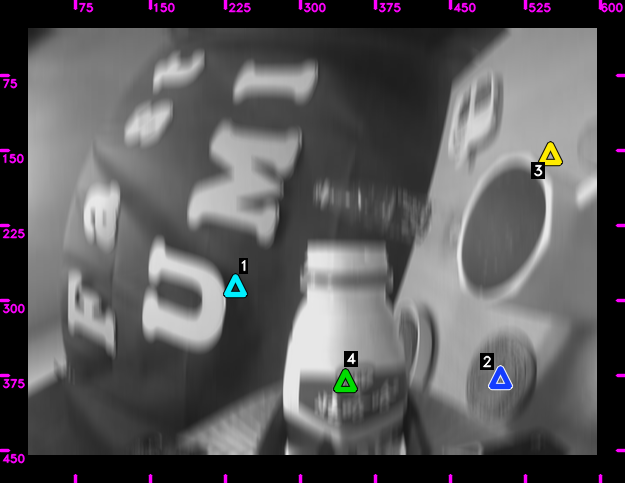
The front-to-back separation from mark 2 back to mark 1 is 0.570 metres.
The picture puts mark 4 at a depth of 0.089 metres.
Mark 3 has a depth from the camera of 0.206 metres.
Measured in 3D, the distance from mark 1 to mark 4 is 0.683 metres.
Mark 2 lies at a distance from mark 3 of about 0.258 metres.
